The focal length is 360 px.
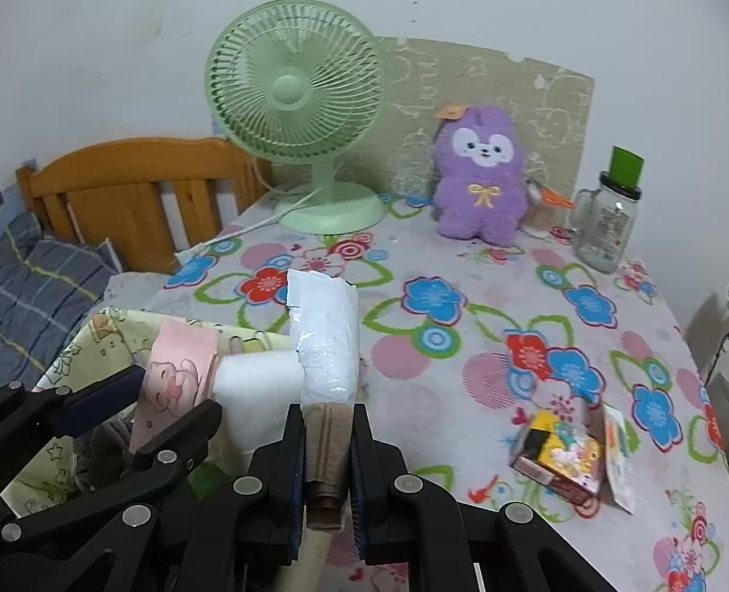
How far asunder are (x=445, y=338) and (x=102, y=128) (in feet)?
2.94

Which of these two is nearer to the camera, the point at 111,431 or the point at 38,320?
the point at 111,431

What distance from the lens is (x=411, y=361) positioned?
0.32 m

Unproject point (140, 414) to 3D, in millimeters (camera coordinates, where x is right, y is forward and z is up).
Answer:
(-106, 140, -56)

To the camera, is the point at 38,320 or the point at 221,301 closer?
the point at 221,301

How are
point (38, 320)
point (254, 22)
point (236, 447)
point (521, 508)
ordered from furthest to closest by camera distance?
point (38, 320) → point (254, 22) → point (236, 447) → point (521, 508)

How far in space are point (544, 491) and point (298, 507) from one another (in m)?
0.23

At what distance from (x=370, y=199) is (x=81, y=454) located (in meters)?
0.51

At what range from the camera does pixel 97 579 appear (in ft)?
0.12

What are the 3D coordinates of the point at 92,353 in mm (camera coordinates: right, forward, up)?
(-194, 200, -38)

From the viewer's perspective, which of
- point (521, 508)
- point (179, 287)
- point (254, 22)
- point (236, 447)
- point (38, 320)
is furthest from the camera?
point (38, 320)

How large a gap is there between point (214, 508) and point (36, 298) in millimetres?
929

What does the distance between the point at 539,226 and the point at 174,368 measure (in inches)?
21.53

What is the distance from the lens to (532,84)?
1.504 ft

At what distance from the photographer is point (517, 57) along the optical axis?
0.44 m

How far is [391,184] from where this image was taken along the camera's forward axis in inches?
24.67

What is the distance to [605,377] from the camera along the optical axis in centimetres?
30.5

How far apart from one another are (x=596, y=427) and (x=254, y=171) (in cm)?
64.6

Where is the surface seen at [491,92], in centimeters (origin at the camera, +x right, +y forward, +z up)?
(21.2, 48.7, 33.1)

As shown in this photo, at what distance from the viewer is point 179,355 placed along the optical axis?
6.00 inches

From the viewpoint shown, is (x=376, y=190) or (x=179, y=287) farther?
(x=376, y=190)

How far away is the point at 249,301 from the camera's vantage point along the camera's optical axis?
14.97 inches

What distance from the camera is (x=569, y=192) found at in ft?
1.79
